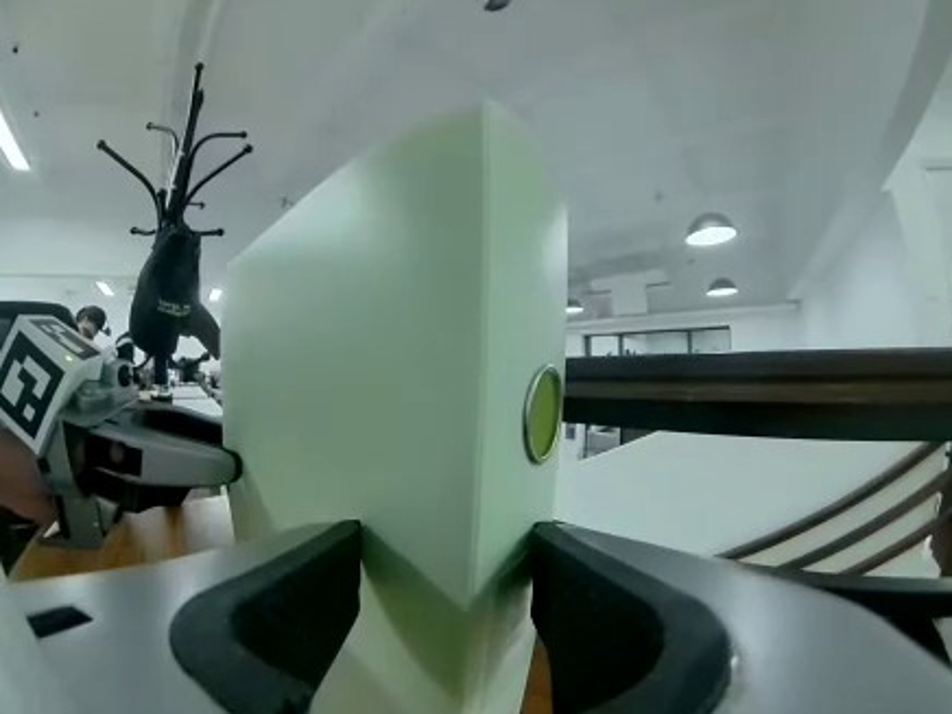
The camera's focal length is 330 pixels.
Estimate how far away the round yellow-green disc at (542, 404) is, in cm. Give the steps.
Real size ≈ 3.1 cm
Edge pixels: (542, 367), (542, 463)
Apparent size = 463 - 367 = 96 px
Distance = focal length × real size / apparent size = 330 × 3.1 / 96 = 10.7 cm
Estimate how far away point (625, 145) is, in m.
2.899
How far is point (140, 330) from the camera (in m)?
0.528
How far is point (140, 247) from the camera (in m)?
3.111
